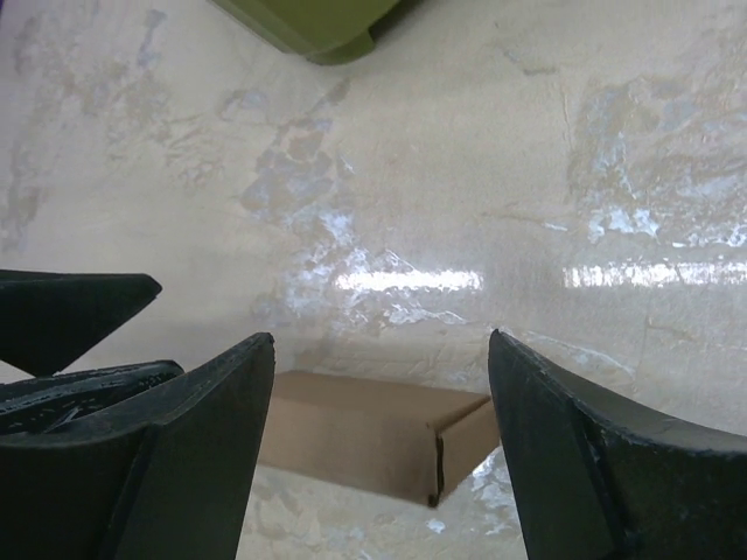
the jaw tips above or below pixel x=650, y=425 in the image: Above.
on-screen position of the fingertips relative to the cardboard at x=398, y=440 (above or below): Above.
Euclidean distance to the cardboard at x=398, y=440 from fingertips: 1.6 inches.
